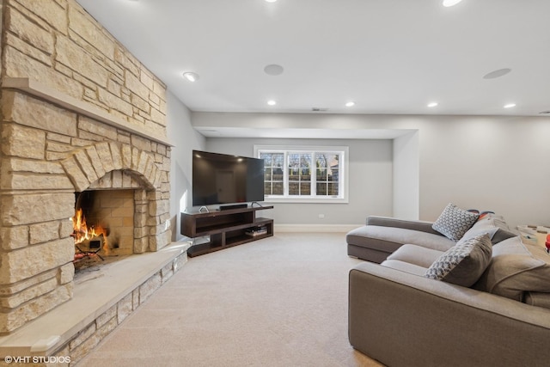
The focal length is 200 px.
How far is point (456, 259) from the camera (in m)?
1.096
